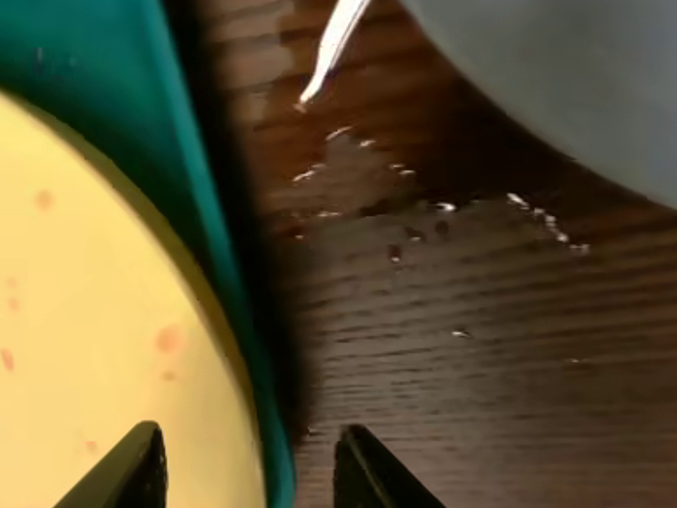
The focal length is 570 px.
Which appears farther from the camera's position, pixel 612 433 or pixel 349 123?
pixel 612 433

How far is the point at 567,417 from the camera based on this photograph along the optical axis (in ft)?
0.459

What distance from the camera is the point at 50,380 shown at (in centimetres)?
14.4

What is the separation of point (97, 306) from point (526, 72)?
104mm

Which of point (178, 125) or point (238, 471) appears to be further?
point (238, 471)

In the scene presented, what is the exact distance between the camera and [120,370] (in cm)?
13.7

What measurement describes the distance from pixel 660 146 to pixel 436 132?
0.037 metres

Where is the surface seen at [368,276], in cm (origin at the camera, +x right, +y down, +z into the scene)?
(0.6, 0.5, 13.2)

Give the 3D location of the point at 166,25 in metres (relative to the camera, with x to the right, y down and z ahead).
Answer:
(-0.033, -0.043, 0.104)

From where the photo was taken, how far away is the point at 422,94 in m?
0.113

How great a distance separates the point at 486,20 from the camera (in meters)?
0.104

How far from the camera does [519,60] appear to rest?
10.6 centimetres

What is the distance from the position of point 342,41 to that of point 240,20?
21 millimetres

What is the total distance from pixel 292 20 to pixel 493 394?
0.095 m

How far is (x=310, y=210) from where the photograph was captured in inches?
4.99

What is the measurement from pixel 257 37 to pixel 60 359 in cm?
9.5

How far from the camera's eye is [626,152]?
10.8cm

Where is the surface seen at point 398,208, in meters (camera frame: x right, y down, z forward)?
(0.012, -0.010, 0.124)

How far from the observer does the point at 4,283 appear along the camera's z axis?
0.135m

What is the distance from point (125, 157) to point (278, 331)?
2.20 inches
